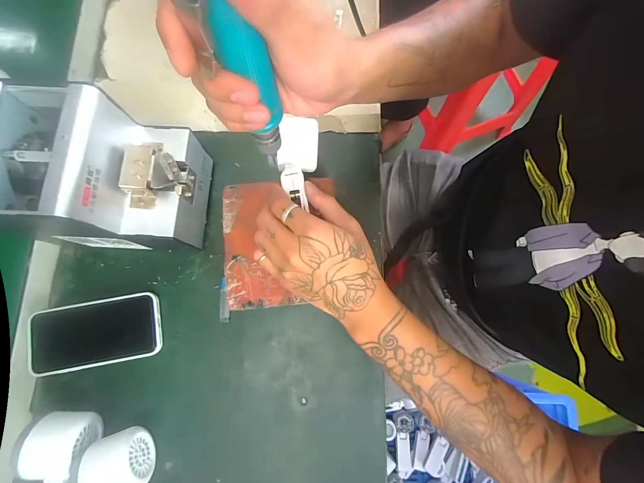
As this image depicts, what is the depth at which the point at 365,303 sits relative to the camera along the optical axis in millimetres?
277

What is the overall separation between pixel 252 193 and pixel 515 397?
0.332 m

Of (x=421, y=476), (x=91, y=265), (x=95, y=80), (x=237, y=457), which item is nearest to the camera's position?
(x=237, y=457)

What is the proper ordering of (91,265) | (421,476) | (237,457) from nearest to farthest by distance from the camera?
(237,457), (91,265), (421,476)

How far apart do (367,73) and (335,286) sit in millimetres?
175

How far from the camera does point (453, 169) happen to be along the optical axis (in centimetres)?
52.8

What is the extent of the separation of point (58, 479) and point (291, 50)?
0.442 meters

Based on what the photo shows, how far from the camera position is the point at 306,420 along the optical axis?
1.140 ft

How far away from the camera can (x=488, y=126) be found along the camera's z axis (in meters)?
1.046

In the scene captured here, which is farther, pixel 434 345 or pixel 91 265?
pixel 91 265

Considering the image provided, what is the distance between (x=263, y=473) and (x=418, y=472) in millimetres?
887

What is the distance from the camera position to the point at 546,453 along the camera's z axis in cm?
25.1

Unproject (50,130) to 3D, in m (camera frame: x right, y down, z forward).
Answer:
(-0.282, -0.116, 0.316)

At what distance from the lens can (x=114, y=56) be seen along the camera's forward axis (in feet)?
1.438

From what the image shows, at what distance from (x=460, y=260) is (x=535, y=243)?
6.82 inches

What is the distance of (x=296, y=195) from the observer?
0.316m

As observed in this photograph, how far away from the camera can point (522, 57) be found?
33.9 cm

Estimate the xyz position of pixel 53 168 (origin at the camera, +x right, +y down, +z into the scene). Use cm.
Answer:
(-22.5, -6.1, 25.5)

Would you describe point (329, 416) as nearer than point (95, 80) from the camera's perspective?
Yes

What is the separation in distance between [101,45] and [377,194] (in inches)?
17.77

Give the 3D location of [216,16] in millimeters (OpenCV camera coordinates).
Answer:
(-53, -112, 152)

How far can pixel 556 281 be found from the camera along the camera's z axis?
0.243 meters

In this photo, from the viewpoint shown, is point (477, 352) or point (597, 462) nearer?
point (597, 462)
